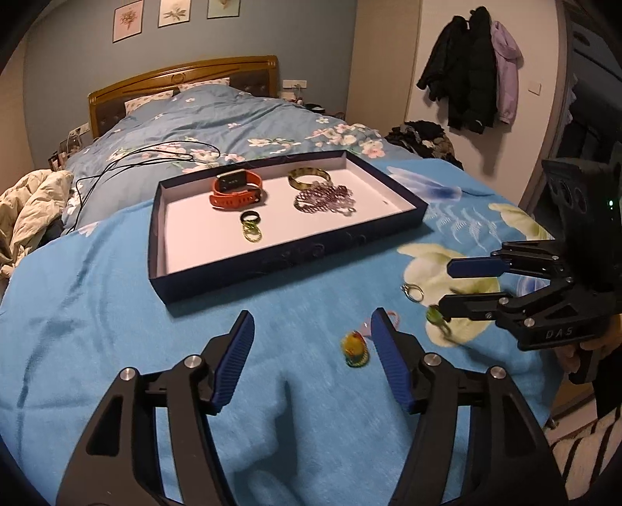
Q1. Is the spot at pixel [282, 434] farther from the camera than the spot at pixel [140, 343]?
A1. No

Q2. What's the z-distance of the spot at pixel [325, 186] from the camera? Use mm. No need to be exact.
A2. 298 mm

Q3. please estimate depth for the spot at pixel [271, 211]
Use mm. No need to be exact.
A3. 277 mm

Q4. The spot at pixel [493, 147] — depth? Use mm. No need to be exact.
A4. 1118 mm

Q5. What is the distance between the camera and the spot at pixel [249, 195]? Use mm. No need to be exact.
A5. 274 mm

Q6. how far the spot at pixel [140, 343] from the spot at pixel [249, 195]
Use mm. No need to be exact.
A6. 200 mm

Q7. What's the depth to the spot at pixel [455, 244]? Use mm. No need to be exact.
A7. 259 mm

